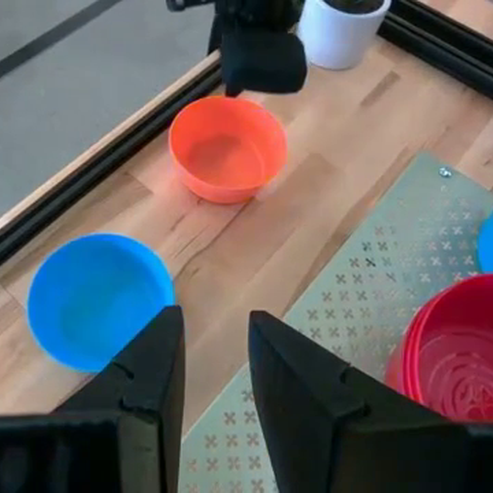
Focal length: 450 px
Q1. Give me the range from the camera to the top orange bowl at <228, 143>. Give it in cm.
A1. 49.4

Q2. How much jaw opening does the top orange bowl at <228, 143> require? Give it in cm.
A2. 11.5

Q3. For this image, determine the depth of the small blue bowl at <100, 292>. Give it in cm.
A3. 41.1

